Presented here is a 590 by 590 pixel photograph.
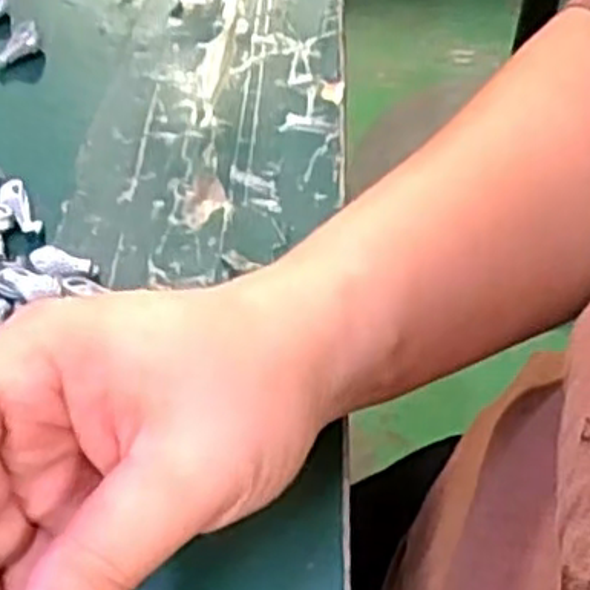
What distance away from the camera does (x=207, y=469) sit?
20.9 cm

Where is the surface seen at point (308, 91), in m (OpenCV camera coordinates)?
(0.005, -0.076, 0.359)

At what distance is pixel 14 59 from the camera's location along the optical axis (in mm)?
369

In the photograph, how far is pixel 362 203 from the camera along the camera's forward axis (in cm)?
27.8

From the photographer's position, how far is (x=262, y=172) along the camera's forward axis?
0.340 m

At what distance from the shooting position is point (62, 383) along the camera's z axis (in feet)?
0.685

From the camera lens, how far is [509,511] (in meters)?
0.285

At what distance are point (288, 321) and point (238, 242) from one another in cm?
9.5

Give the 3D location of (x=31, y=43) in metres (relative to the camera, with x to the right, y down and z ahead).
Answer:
(-0.101, -0.096, 0.369)

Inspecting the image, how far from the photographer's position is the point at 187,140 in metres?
0.345

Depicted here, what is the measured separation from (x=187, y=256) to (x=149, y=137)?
55 mm

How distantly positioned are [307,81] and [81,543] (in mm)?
212

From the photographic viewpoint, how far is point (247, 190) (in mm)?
335

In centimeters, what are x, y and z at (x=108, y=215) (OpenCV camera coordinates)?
(-6.5, -2.8, 33.3)

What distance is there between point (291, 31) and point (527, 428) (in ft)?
0.581

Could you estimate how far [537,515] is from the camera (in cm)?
27.3
